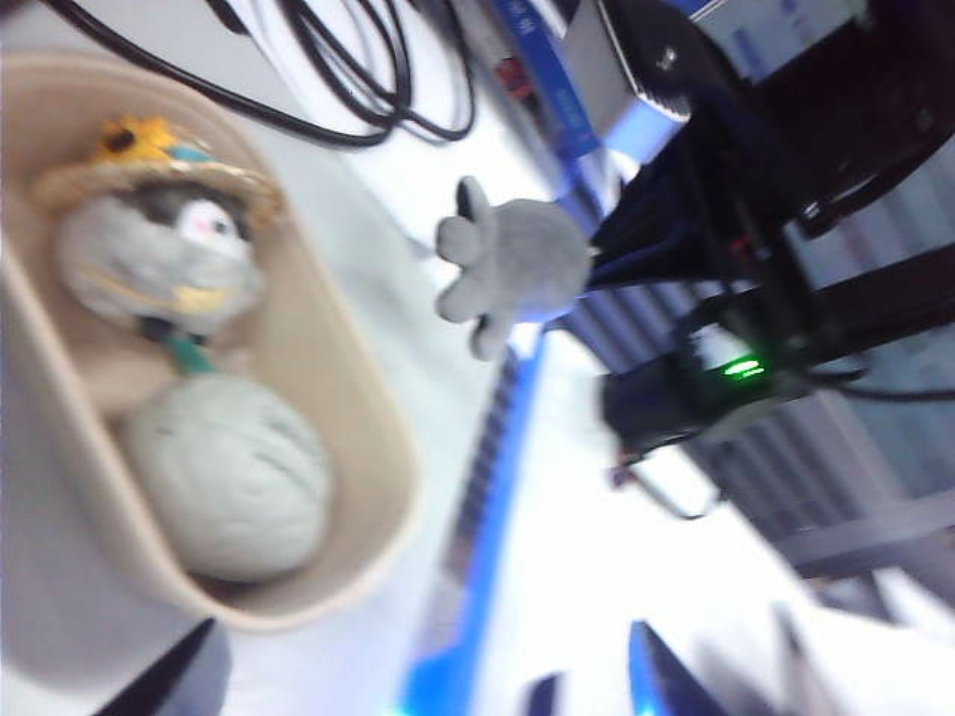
wrist-cam gripper alignment to the hatted plush toy at pixel (x=160, y=220):
left by 91 mm and up by 17 mm
jaw tip to the cream oval tray at pixel (x=48, y=93) distance:
208 mm
the foam brain ball at pixel (x=233, y=469) depth along approach from fingertips:
91 mm
the foam brain ball at pixel (x=233, y=469) left-right relation to gripper:
left
